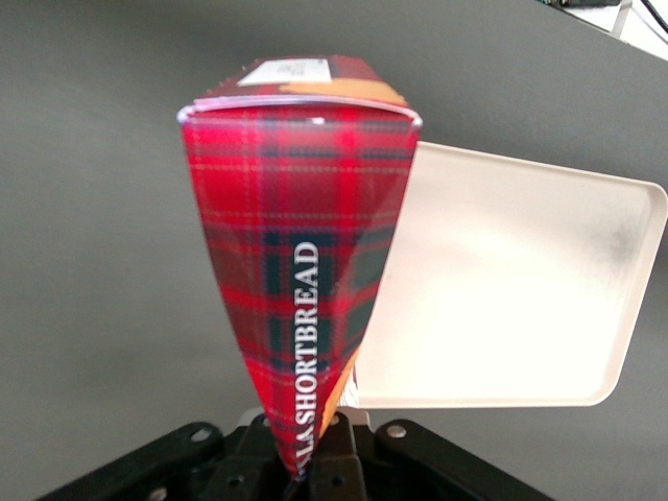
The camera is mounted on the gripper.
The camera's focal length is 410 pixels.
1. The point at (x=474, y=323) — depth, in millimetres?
420 millimeters
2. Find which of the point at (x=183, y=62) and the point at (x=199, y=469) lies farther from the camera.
The point at (x=183, y=62)
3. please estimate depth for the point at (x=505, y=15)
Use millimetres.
359 millimeters
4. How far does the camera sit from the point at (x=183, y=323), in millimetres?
357 millimeters
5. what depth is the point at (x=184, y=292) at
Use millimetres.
352 millimeters
